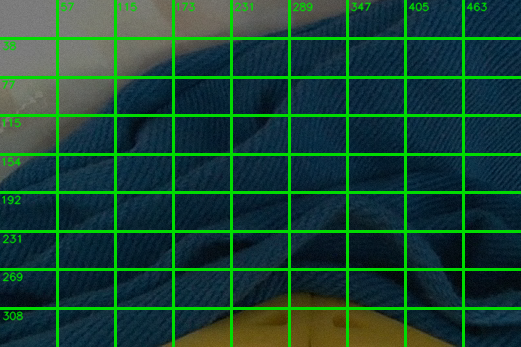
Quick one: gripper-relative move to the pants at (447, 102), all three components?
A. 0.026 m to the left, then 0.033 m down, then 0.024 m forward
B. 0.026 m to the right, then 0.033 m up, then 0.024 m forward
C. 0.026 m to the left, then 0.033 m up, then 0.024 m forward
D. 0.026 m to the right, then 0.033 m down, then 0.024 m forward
B
